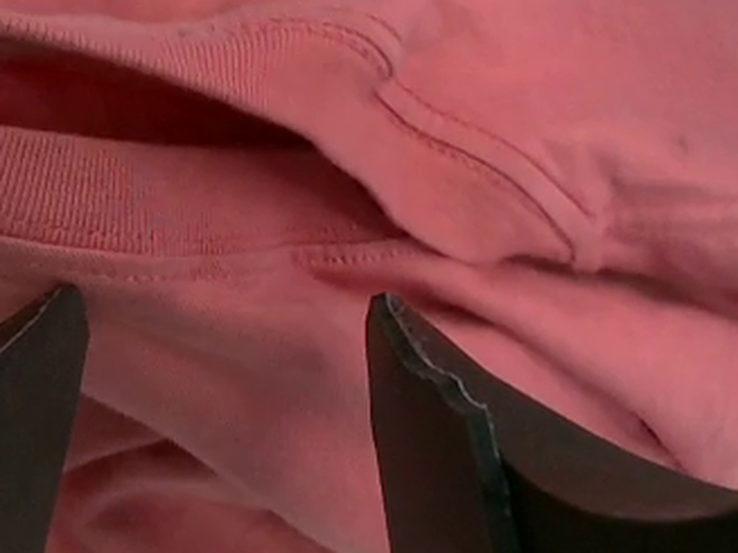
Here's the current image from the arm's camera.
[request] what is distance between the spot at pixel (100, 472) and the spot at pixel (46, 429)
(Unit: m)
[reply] 0.100m
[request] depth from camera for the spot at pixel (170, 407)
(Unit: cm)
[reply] 17.0cm
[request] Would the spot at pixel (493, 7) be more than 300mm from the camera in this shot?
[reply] no
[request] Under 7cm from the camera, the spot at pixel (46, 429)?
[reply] no
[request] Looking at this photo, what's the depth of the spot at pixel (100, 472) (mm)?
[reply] 218mm
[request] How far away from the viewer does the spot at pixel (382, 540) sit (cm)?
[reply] 19.5cm
